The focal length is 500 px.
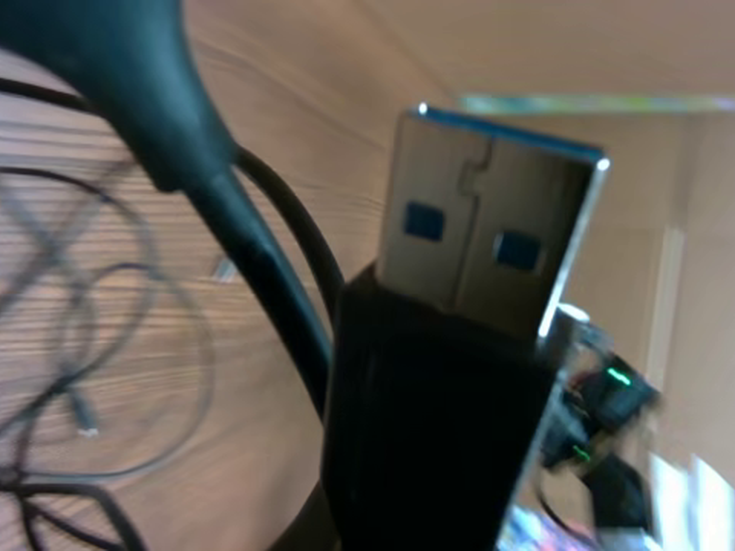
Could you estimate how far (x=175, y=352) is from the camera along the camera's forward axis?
47.5 centimetres

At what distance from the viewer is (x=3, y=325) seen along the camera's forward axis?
13.64 inches

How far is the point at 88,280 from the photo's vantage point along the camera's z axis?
393 mm

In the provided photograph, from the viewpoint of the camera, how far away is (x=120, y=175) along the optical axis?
0.406 metres

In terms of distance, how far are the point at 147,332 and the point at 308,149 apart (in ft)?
0.959

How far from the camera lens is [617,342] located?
0.925m

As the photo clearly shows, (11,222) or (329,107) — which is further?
(329,107)

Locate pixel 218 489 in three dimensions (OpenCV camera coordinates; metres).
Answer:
(-0.161, 0.231, 0.546)

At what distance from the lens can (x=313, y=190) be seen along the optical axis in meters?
0.632

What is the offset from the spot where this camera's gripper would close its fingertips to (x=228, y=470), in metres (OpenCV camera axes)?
(-0.157, 0.183, 0.464)

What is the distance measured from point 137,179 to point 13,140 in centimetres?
9.2

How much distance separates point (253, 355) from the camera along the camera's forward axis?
572 millimetres

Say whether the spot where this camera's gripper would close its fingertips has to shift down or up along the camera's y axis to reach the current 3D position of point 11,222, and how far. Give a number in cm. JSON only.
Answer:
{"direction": "up", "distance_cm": 6.9}

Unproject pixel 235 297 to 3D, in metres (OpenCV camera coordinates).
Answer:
(-0.139, 0.023, 0.534)

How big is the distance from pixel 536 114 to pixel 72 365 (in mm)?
930

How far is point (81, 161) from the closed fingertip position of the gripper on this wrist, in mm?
375

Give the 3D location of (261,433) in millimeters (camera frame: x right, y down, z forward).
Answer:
(-126, 189, 600)

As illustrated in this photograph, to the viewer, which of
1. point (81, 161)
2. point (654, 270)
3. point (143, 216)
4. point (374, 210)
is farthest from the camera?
point (654, 270)

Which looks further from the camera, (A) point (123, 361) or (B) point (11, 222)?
(A) point (123, 361)

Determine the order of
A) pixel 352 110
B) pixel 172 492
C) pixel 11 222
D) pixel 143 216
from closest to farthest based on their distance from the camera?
pixel 11 222, pixel 143 216, pixel 172 492, pixel 352 110

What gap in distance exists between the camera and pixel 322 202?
0.656 meters

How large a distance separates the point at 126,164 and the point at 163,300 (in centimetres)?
12.1

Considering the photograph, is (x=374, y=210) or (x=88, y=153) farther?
(x=374, y=210)

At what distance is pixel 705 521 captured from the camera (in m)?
0.857

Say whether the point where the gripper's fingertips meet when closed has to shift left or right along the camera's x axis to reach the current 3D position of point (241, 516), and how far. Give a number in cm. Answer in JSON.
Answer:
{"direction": "left", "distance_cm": 2.0}

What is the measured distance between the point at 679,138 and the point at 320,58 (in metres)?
0.685

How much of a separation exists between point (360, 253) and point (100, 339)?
413mm
